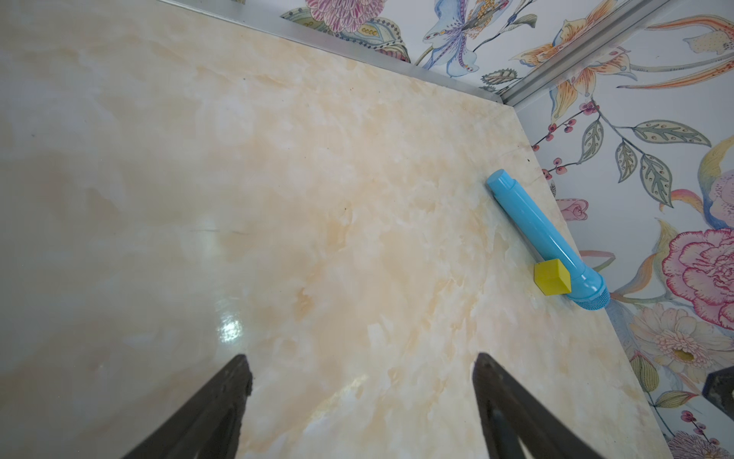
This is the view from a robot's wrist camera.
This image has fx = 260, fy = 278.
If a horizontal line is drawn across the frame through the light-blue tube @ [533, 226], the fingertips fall below it.
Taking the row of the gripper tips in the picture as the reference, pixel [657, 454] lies below it.
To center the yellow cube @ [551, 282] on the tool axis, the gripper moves 9.3in right and 4.7in down.
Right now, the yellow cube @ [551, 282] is 13.0in from the gripper tips.
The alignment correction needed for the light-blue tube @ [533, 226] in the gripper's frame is 8.6in right and 2.5in down.
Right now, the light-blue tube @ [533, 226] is 12.7in from the gripper tips.
